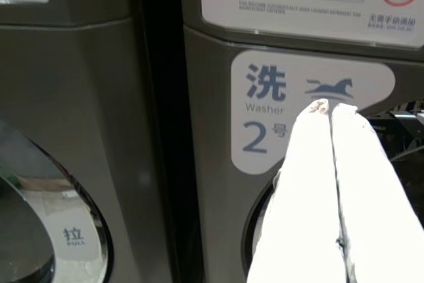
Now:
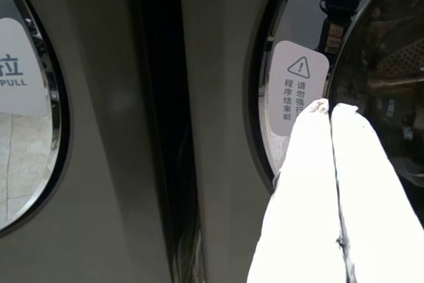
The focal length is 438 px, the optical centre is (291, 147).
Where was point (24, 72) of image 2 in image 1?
[85, 237]
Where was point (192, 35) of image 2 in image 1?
[205, 212]
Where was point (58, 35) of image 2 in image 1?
[111, 216]
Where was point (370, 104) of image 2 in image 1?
hidden
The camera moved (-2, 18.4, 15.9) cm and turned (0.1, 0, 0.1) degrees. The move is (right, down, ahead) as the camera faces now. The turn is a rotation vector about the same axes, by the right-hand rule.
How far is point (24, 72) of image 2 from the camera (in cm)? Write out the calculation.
Same point in image 1: (85, 237)
Lens distortion: small
Without the rotation = (85, 237) rotated by (-0.1, 0, -0.1) degrees = (85, 238)
Disparity in y = 238 - 72 = 166 px
Pixels from centre = 238 - 147 = 91 px
Depth = (focal length × move down - pixels from centre × move ahead) / disparity = (438 × 18.4 - 91 × 15.9) / 166 = (8059.2 - 1446.9) / 166 = 6612.3 / 166 = 39.8 cm
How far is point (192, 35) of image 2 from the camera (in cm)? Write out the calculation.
Same point in image 1: (205, 212)
Lens distortion: small
Without the rotation = (205, 212) rotated by (-0.1, 0, -0.1) degrees = (205, 213)
Disparity in y = 213 - 35 = 178 px
Pixels from centre = 213 - 147 = 66 px
Depth = (focal length × move down - pixels from centre × move ahead) / disparity = (438 × 18.4 - 66 × 15.9) / 178 = (8059.2 - 1049.4) / 178 = 7009.8 / 178 = 39.4 cm
